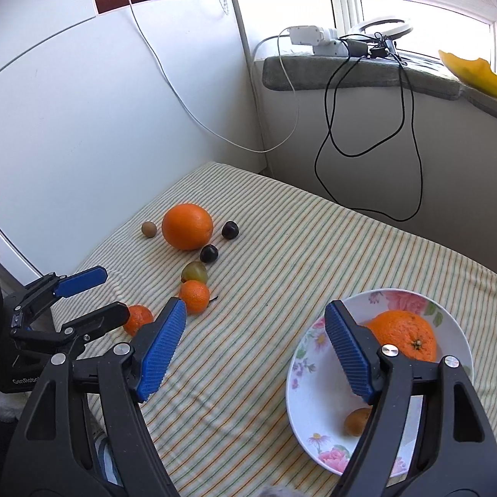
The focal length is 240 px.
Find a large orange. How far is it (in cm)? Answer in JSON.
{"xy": [187, 226], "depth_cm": 29.4}
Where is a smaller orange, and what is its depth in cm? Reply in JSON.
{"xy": [193, 292], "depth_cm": 24.2}
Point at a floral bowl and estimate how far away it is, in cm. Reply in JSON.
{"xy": [320, 399], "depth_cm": 16.1}
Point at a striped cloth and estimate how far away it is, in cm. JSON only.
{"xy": [216, 420], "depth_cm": 17.1}
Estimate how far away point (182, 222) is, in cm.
29.5
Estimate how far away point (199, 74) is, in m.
0.39
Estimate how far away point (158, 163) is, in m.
0.42
